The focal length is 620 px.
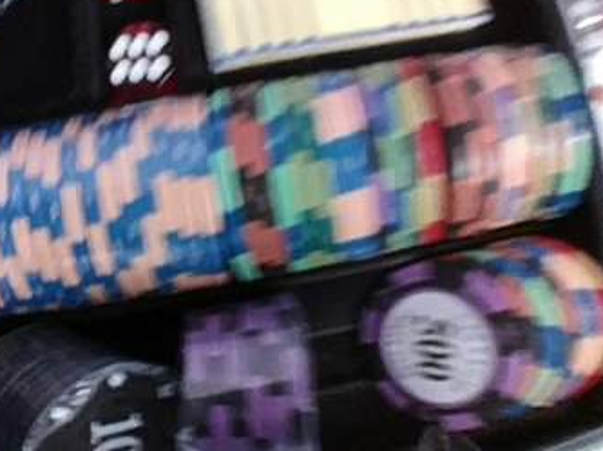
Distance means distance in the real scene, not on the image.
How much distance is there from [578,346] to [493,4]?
80 mm

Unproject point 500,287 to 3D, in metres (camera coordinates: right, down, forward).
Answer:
(0.041, 0.013, 0.124)

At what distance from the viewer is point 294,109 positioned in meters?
0.113

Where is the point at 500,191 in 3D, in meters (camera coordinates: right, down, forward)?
(0.040, -0.006, 0.118)

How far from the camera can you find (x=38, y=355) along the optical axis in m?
0.107

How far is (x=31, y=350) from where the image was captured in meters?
0.109

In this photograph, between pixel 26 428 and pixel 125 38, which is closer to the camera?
pixel 26 428

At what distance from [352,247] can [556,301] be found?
46 millimetres

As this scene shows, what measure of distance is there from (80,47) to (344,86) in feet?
0.206

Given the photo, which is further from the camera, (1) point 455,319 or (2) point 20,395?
(1) point 455,319

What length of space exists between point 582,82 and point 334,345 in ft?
0.269

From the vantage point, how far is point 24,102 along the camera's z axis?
0.135 m

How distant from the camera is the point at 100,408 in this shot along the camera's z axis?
4.03 inches

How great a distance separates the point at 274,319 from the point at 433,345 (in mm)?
39

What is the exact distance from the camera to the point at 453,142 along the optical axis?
0.375ft

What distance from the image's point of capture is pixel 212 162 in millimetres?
108

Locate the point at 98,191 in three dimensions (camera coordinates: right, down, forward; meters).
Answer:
(-0.036, -0.006, 0.105)

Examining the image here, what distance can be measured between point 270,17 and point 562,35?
0.215 ft

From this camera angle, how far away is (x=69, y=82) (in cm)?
13.3

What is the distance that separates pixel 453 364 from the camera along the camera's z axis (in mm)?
130
